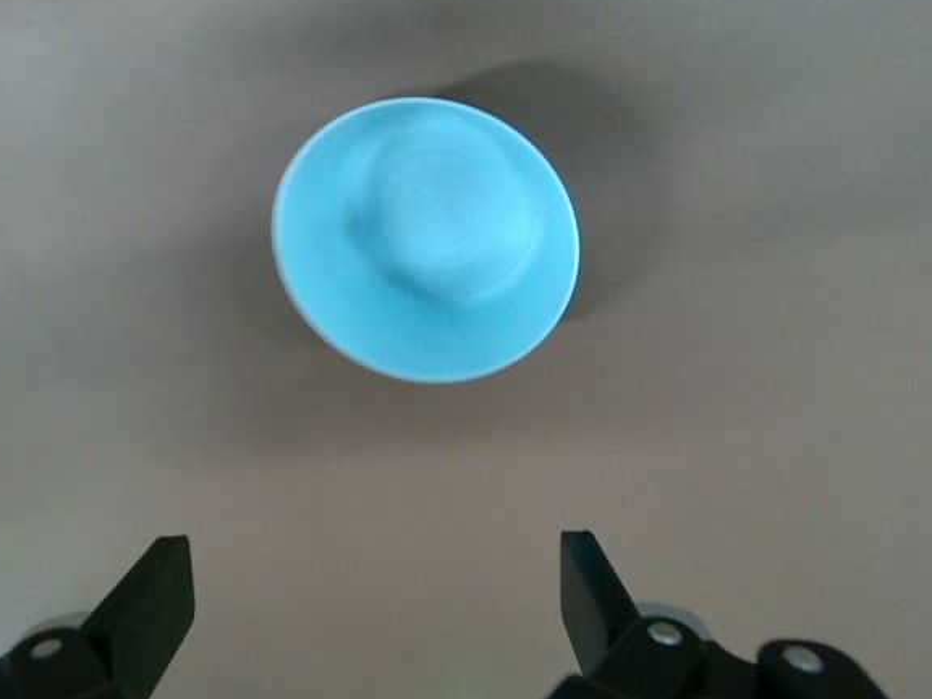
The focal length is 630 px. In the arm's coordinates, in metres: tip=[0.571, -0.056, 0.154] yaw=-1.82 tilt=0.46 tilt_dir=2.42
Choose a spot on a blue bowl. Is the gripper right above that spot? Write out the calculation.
Blue bowl: at (426, 240)
Spot straight below the gripper: (464, 277)
Gap right in the picture ~ -0.018 m
Gap up in the picture ~ 0.017 m
Picture right, in the arm's axes = (cos(yaw), sin(yaw)) = (cos(-1.82), sin(-1.82)) = (-0.247, -0.969)
Picture up, in the arm's axes = (-sin(yaw), cos(yaw)) = (0.969, -0.247)
Move = gap right * picture right + gap up * picture up = -0.018 * (-0.247, -0.969) + 0.017 * (0.969, -0.247) = (0.021, 0.013) m
New position = tip + move = (0.571, -0.056) + (0.021, 0.013) = (0.592, -0.043) m
Distance to move = sqrt(0.021**2 + 0.013**2) = 0.025 m
Lined up (within 0.02 m)? 0.025 >= 0.02, so no
